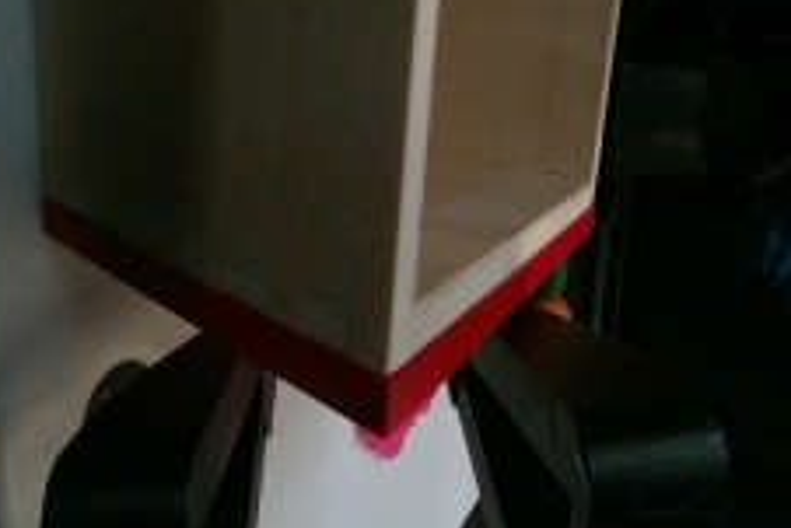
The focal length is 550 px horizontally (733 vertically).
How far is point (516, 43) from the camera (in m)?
0.147
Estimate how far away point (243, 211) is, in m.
0.081
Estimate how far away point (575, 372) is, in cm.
8.4
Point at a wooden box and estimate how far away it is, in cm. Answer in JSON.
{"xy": [271, 106], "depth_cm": 7.6}
